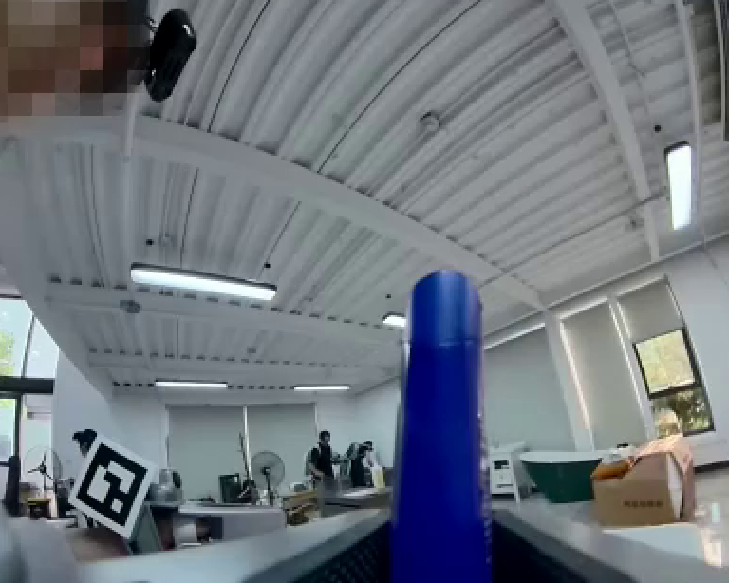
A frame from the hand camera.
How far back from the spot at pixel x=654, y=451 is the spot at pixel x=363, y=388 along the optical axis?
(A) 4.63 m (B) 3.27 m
(A)
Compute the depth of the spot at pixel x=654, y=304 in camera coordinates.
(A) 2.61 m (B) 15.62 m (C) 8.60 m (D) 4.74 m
(A)
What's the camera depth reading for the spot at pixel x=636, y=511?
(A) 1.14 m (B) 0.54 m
(A)
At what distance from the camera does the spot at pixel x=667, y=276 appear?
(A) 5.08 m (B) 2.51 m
(B)
